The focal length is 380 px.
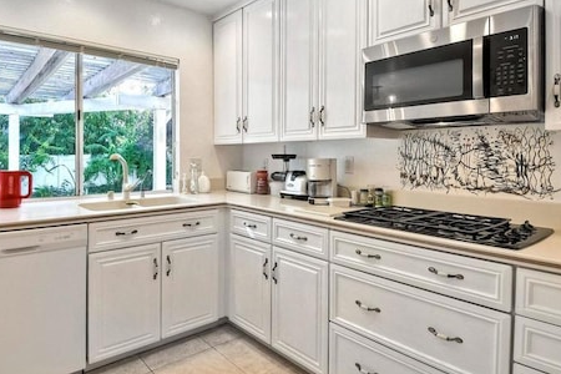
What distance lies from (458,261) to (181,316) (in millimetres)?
1712

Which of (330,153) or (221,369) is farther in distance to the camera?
(330,153)

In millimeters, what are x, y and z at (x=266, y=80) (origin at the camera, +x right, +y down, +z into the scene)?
(-114, -797, 2758)

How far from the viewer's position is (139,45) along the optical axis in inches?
109

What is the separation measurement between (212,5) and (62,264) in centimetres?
226

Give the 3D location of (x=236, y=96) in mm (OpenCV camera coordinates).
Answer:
(-372, -747, 3031)

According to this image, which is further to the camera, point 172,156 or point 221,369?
point 172,156

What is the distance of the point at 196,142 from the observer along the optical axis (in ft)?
10.5

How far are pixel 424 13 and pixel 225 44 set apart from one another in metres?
1.73

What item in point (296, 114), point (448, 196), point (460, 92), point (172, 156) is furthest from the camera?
point (172, 156)

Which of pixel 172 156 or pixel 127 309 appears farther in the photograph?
pixel 172 156

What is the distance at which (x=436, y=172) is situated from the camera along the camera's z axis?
2.23 m

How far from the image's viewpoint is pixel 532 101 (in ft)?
5.21

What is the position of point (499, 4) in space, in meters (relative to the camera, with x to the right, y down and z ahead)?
(0.93, -0.79, 1.67)

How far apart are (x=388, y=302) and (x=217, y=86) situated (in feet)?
7.40

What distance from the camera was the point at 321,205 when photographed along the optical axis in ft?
8.11

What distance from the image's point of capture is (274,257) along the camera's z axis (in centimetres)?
231

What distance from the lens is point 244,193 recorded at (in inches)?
123

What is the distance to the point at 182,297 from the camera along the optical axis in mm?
2462

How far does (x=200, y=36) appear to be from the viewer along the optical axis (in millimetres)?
3154

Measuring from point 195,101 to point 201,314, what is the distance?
1723mm

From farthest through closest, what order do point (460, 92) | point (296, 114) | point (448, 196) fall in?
point (296, 114) → point (448, 196) → point (460, 92)

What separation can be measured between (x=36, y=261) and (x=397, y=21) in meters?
2.24
